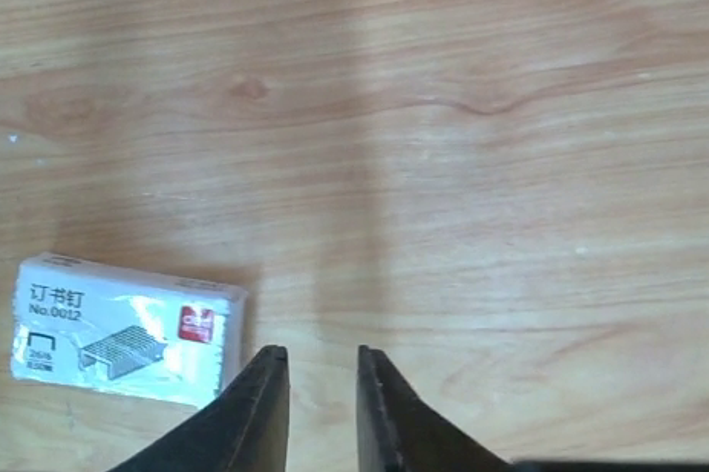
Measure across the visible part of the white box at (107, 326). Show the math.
True span ≈ 5.7 cm
Edge pixels: (13, 312), (239, 347)
Span in pixels = √((239 - 13)² + (347 - 312)²) = 229 px
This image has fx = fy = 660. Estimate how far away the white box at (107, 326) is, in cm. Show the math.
Depth = focal length · true span / span in pixels = 660 · 5.7 / 229 = 16.4 cm
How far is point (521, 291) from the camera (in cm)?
17.4
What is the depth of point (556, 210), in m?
0.169
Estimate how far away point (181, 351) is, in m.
0.163
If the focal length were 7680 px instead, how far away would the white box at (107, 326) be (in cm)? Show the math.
Depth = focal length · true span / span in pixels = 7680 · 5.7 / 229 = 191.2 cm
